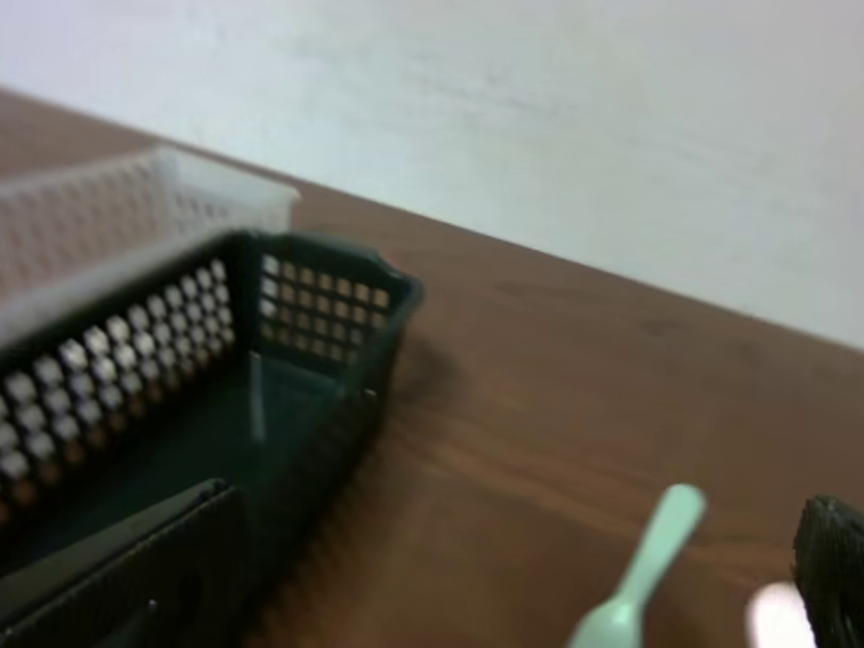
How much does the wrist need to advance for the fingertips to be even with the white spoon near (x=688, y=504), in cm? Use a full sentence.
The fingertips would come level with the white spoon near (x=688, y=504) after a forward move of 20.1 centimeters.
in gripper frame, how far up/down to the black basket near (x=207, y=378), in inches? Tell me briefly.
It's 4.1 inches down.
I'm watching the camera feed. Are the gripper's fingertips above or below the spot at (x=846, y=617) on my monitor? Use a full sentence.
The gripper's fingertips appear above the spot at (x=846, y=617) in the shot.
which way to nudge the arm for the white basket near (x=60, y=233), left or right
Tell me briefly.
The white basket near (x=60, y=233) lies to the gripper's left.
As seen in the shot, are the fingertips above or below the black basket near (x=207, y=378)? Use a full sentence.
The fingertips appear below the black basket near (x=207, y=378) in the shot.
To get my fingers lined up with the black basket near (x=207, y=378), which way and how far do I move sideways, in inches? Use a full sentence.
I need to move sideways to line up with the black basket near (x=207, y=378), and the move is 7.3 inches left.
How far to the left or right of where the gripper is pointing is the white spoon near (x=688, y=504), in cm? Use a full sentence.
I need to move sideways to line up with the white spoon near (x=688, y=504), and the move is 10.2 centimeters right.
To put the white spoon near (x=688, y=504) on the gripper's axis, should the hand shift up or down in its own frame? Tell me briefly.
Move the gripper down.
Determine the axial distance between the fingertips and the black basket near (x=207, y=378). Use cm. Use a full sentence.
In the pointing direction, the distance still to close between the jaws and the black basket near (x=207, y=378) is 22.9 centimeters.
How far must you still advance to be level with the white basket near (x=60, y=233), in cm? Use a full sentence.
Counting only the direction the gripper points, the white basket near (x=60, y=233) is ahead of the jaw tips by 27.4 centimeters.
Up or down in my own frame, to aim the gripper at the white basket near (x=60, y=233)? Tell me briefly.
Move down.
